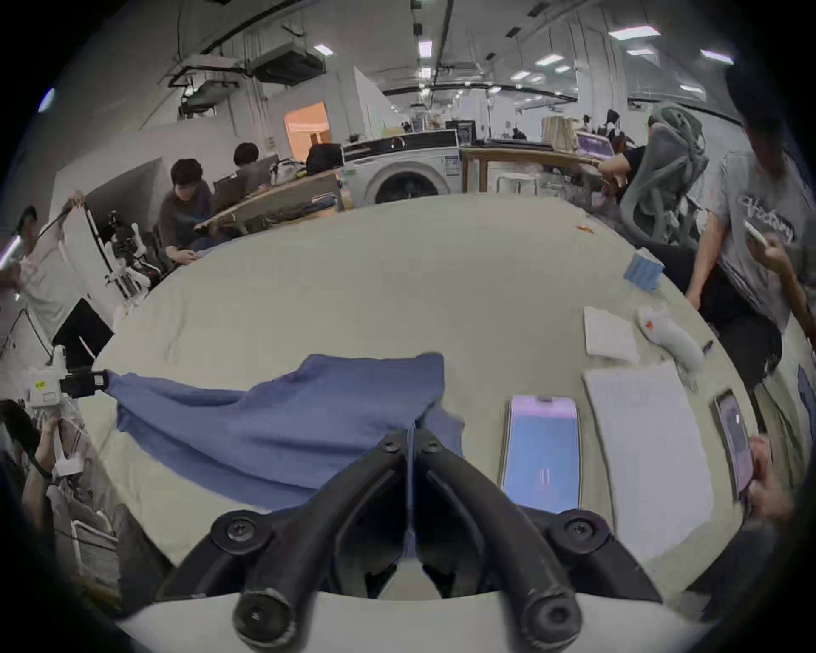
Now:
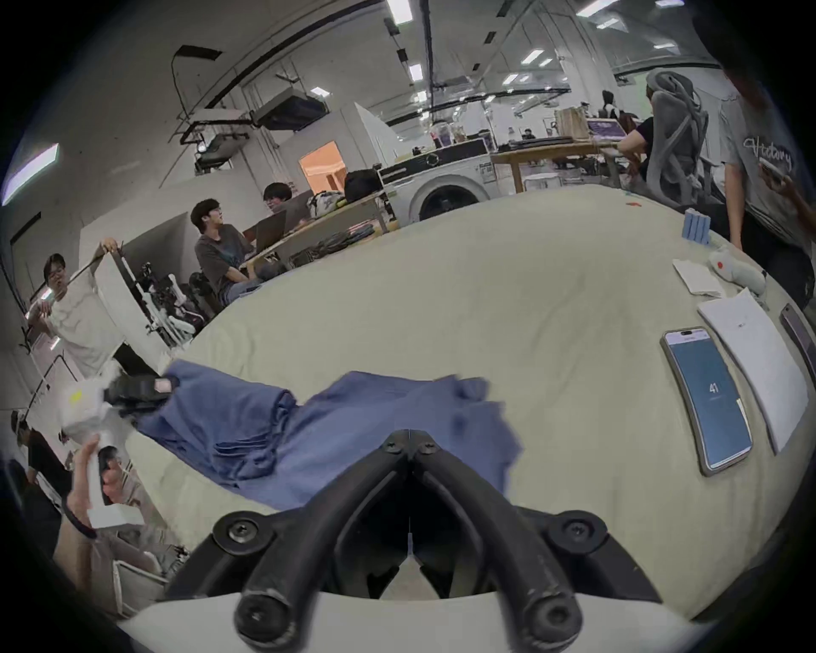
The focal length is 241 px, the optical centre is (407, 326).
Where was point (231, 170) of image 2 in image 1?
[214, 117]
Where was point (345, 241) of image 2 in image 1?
[304, 210]
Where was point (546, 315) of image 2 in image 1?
[403, 348]
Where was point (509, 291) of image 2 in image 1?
[387, 312]
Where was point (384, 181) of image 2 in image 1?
[345, 158]
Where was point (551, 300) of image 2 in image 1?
[418, 332]
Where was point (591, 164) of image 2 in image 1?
[577, 175]
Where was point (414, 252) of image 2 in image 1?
[339, 245]
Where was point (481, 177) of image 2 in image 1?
[445, 169]
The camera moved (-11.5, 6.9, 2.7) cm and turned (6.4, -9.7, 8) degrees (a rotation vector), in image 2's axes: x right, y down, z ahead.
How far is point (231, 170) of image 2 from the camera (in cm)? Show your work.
Same point in image 1: (214, 117)
Lens distortion: too large to triangulate
Estimated depth ≈ 403.2 cm
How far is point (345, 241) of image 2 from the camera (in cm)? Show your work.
Same point in image 1: (304, 210)
Lens distortion: too large to triangulate
Estimated depth ≈ 187.4 cm
